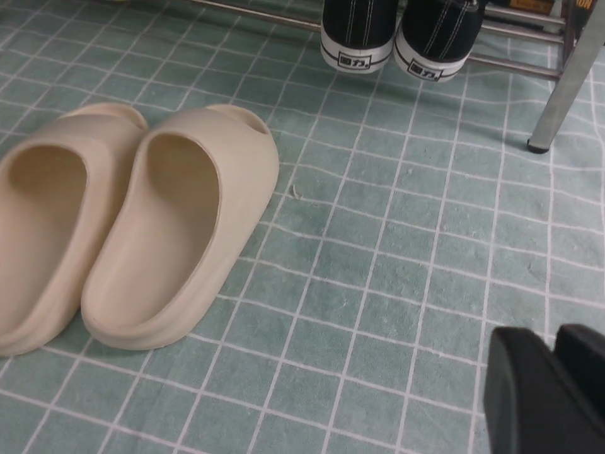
In this image, is the cream slides at [107, 219] over 110 centimeters away from the camera? Write 1 for yes and 0 for no. Answer: 0
What's the camera depth reading for the point at [50, 333], in cm? Answer: 42.6
Quick one: the point at [181, 50] nearer the lens than the point at [237, 140]? Write 1 for yes and 0 for no. Answer: 0
Is the gap between the camera and the point at [116, 92] smaller than 50 centimeters? Write 1 for yes and 0 for no. Answer: 0
Any idea how far the point at [230, 260] is from the point at [116, 92], in cm? Answer: 27.0
Can you tell how far the point at [121, 241] is from the camera, in cm? Answer: 45.3
What's the range from the camera to the point at [133, 422], in cm? Answer: 39.7
